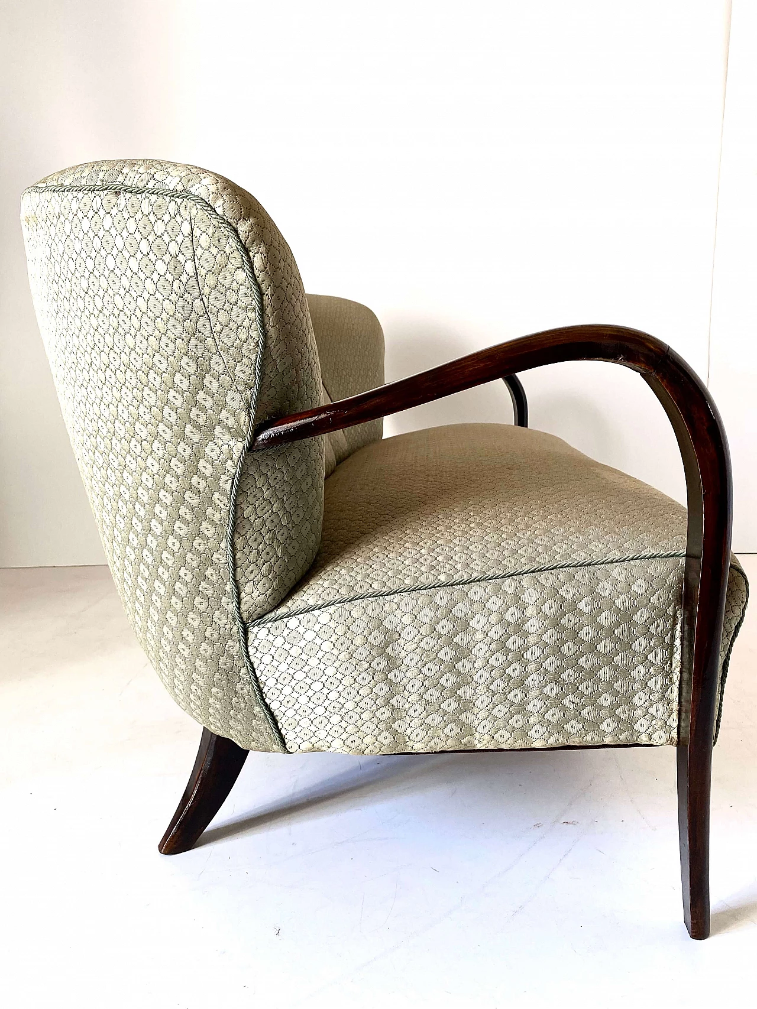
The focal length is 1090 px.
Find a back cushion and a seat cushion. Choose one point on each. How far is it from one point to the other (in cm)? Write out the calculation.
Back cushion: pixel (184, 411), depth ≈ 109.8 cm
Seat cushion: pixel (484, 602), depth ≈ 112.5 cm
Offset in the image plane ≈ 36.1 cm
Depth offset = 112.5 - 109.8 = 2.7 cm
Distance = √(offset in the image plane² + depth offset²) = √(36.1² + 2.7²) = 36.2 cm
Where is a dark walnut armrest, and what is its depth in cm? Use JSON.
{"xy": [701, 522], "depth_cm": 109.5}
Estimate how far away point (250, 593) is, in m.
1.151
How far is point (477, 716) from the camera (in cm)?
116.3
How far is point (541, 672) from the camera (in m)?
1.142
